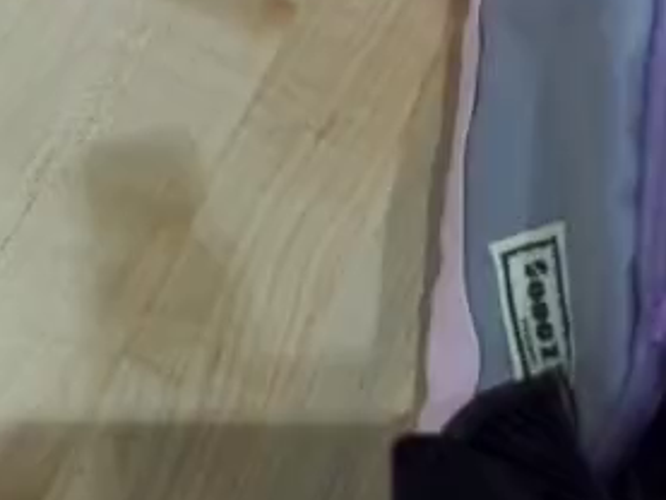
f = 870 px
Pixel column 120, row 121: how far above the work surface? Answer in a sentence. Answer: It's 0 millimetres up.
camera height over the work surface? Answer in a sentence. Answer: The camera is at 241 millimetres.
